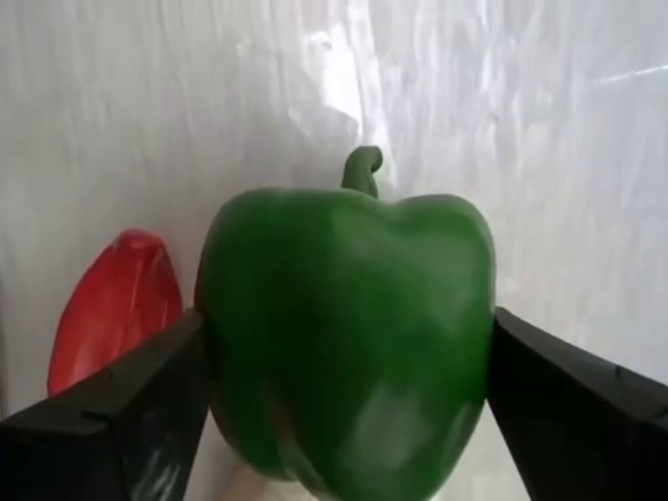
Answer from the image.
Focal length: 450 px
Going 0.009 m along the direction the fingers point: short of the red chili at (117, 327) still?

yes

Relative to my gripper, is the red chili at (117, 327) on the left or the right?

Left, no doubt.

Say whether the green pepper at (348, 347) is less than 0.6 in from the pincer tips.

no

